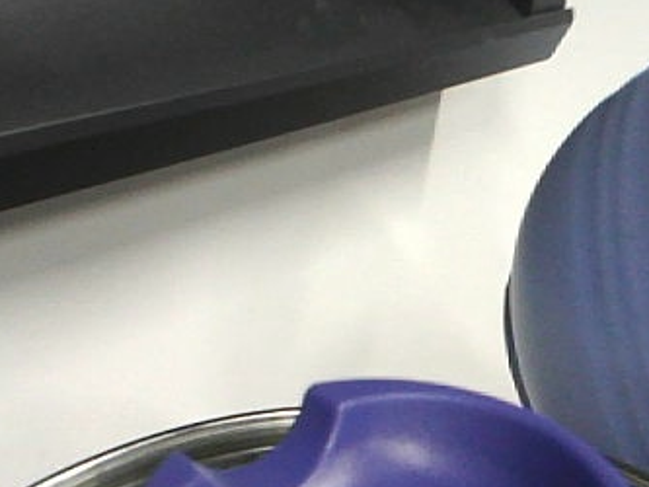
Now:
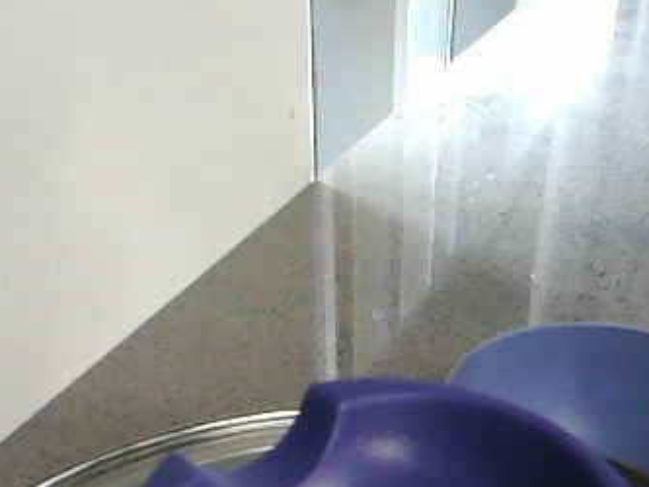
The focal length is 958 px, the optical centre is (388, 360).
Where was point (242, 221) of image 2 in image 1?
hidden
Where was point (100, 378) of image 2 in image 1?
out of view
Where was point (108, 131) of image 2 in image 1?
hidden
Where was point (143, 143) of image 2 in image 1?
hidden
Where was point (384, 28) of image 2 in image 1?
out of view
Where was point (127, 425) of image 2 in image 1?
out of view
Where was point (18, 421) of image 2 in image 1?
out of view
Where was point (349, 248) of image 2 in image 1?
out of view
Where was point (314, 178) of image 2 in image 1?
out of view
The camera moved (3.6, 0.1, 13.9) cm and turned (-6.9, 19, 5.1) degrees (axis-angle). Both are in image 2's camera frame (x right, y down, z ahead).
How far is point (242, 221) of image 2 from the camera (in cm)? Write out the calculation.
In image 1: hidden, so can't triangulate
Estimated depth ~ 68.9 cm
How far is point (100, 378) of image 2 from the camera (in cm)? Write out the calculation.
In image 1: out of view, so can't triangulate
Estimated depth ~ 53.6 cm
